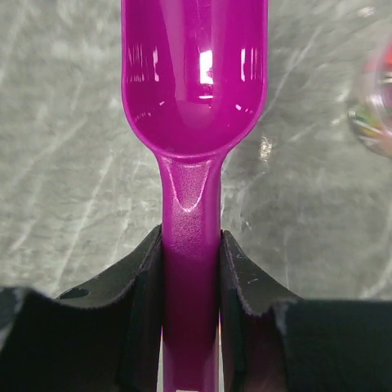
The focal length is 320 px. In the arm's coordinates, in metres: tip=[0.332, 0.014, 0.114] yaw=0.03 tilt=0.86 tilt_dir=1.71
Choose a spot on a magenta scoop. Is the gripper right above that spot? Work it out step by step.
Magenta scoop: pixel (193, 82)
Where the gripper would land: (195, 236)
Error right in the picture ~ 0.001 m
Error up in the picture ~ 0.068 m
Picture right, in the arm's axes = (cos(yaw), sin(yaw)) = (cos(0.03), sin(0.03)) = (1.000, 0.030)
Picture up, in the arm's axes = (-sin(yaw), cos(yaw)) = (-0.030, 1.000)
Move = error right * picture right + error up * picture up = 0.001 * (1.000, 0.030) + 0.068 * (-0.030, 1.000) = (-0.001, 0.068) m
New position = tip + move = (0.332, 0.014) + (-0.001, 0.068) = (0.331, 0.082) m
Length of the move = sqrt((-0.001)**2 + 0.068**2) = 0.068 m
Lined up (within 0.02 m)? 0.068 >= 0.02, so no
